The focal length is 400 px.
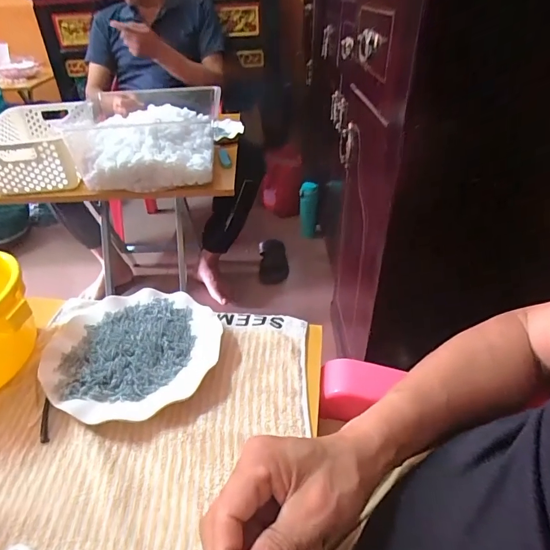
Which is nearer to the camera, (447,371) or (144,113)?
(447,371)

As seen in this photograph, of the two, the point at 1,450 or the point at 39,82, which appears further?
the point at 39,82

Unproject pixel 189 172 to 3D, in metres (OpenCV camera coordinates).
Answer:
(-0.172, -0.203, 0.780)

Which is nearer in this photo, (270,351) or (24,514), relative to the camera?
(24,514)

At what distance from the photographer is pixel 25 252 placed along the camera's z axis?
61.83 inches

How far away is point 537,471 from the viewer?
22.9cm

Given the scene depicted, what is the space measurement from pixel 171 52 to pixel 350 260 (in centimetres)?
92.4

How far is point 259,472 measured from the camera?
244 mm

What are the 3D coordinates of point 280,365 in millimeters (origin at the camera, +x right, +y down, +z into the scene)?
(5, 98, 434)

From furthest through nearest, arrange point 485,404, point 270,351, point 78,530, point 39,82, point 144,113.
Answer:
point 39,82 → point 144,113 → point 270,351 → point 485,404 → point 78,530

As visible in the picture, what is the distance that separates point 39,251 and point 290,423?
5.223 feet

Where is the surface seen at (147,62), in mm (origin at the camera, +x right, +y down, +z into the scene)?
(-425, -701, 1297)

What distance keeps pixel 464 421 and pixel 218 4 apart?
167.0cm

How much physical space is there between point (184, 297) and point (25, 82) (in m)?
2.088

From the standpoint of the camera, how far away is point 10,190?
0.787 m

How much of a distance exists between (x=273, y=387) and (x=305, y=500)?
0.552 feet

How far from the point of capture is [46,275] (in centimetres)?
161.6

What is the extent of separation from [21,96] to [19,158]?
1.571 meters

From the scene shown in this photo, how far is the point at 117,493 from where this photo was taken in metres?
0.323

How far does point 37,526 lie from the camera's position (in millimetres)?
301

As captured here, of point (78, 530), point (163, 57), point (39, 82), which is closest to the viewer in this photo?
point (78, 530)

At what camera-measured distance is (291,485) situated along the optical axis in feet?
0.812

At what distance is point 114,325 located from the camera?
1.499 ft
